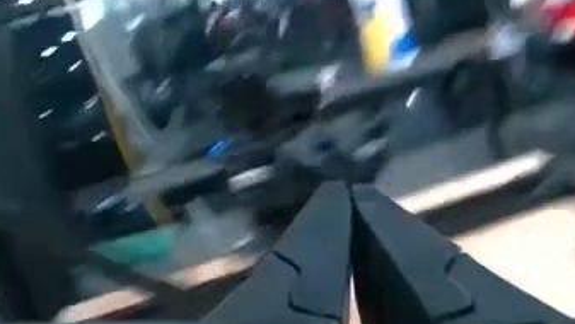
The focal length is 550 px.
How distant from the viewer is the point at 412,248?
76 mm

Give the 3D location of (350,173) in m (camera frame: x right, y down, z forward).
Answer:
(0.058, 0.009, 0.508)

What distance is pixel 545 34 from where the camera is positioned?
9.617 ft

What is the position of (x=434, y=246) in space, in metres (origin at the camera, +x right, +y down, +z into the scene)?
(0.020, 0.011, 0.076)

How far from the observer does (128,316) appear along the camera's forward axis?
72.7 cm

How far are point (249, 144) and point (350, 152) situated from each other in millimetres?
96

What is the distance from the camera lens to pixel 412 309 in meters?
0.07

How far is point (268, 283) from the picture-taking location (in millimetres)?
67

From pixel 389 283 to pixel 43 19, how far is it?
3.45 m

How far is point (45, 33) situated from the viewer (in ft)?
10.27

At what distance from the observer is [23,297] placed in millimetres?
691

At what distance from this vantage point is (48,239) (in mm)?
658

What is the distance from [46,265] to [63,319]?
9.4cm

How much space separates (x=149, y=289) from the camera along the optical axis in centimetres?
71.3

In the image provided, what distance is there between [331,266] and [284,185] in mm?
446

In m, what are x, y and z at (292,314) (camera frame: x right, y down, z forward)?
(0.001, 0.016, 0.060)
